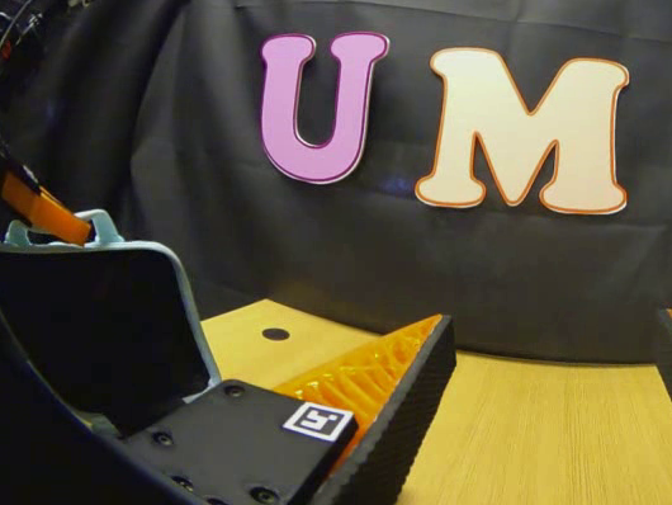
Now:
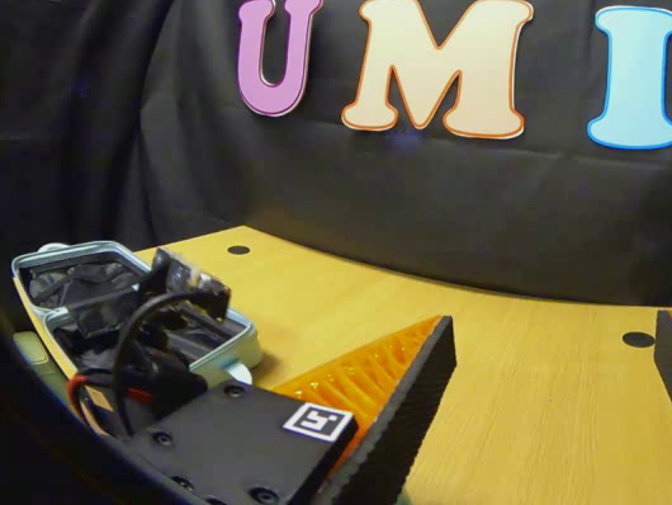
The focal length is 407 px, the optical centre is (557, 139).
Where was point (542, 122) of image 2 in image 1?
[643, 195]
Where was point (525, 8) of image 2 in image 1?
[621, 72]
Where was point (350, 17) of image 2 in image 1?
[417, 69]
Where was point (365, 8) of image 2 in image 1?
[437, 60]
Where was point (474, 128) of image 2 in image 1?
[574, 204]
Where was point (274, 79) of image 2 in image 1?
[317, 138]
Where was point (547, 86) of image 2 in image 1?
[647, 158]
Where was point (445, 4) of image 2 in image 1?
[531, 61]
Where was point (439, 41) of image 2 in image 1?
[530, 105]
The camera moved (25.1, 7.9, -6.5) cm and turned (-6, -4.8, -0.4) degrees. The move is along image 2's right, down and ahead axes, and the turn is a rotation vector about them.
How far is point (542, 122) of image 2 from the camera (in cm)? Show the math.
Same point in image 1: (643, 195)
Lens distortion: too large to triangulate
Depth ≈ 79.3 cm
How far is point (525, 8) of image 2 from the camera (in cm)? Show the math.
Same point in image 1: (621, 72)
Lens distortion: too large to triangulate
Depth ≈ 79.6 cm
